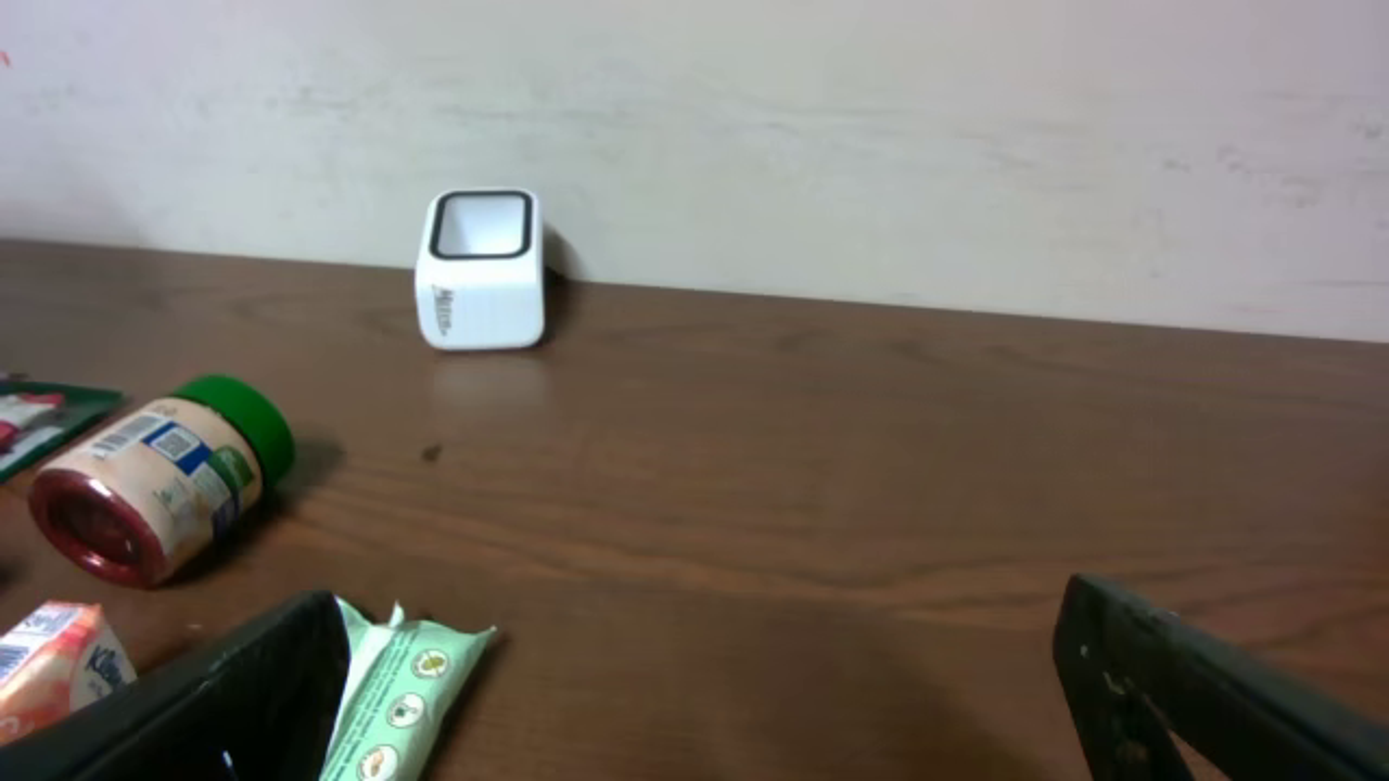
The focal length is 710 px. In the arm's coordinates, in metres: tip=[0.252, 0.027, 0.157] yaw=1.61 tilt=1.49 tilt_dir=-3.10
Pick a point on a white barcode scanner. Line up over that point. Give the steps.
White barcode scanner: at (480, 267)
Spot straight below the gripper: below the picture
Error right in the picture ~ -0.147 m
Error up in the picture ~ 0.400 m
Picture right, in the arm's axes = (cos(yaw), sin(yaw)) = (cos(1.61), sin(1.61)) = (-0.039, 0.999)
Picture up, in the arm's axes = (-sin(yaw), cos(yaw)) = (-0.999, -0.039)
Move = error right * picture right + error up * picture up = -0.147 * (-0.039, 0.999) + 0.400 * (-0.999, -0.039) = (-0.394, -0.162) m
Goal = tip + move = (0.252, 0.027) + (-0.394, -0.162) = (-0.142, -0.135) m
Length of the move = sqrt((-0.394)**2 + (-0.162)**2) = 0.426 m
Lined up before the move (within 0.02 m)? 0.426 >= 0.02, so no
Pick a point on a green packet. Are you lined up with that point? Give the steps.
Green packet: at (413, 658)
Spot straight below the gripper: below the picture
Error right in the picture ~ -0.101 m
Error up in the picture ~ 0.109 m
Picture right, in the arm's axes = (cos(yaw), sin(yaw)) = (cos(1.61), sin(1.61)) = (-0.039, 0.999)
Picture up, in the arm's axes = (-sin(yaw), cos(yaw)) = (-0.999, -0.039)
Move = error right * picture right + error up * picture up = -0.101 * (-0.039, 0.999) + 0.109 * (-0.999, -0.039) = (-0.105, -0.105) m
Goal = tip + move = (0.252, 0.027) + (-0.105, -0.105) = (0.147, -0.078) m
Length of the move = sqrt((-0.105)**2 + (-0.105)**2) = 0.148 m
Lined up (within 0.02 m)? 0.148 >= 0.02, so no
